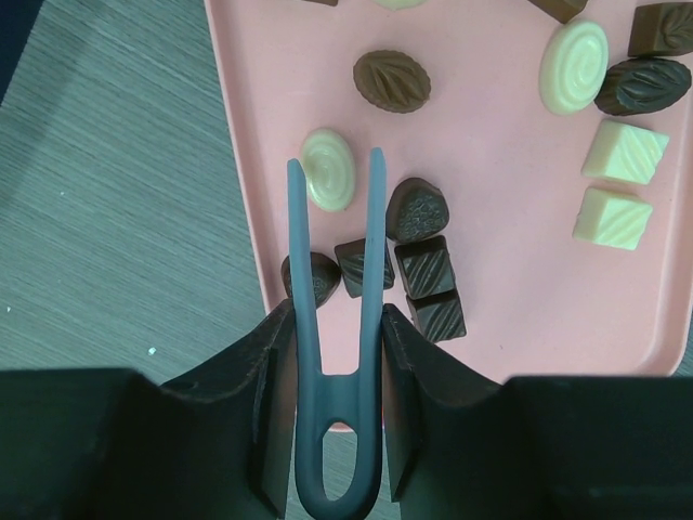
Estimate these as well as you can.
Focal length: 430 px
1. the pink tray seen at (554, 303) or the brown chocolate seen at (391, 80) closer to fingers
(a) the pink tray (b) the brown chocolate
b
